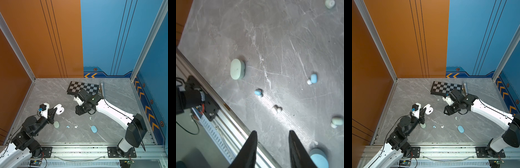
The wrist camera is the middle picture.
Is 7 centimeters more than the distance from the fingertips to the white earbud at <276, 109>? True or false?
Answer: false
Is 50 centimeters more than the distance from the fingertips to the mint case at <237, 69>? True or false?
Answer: true
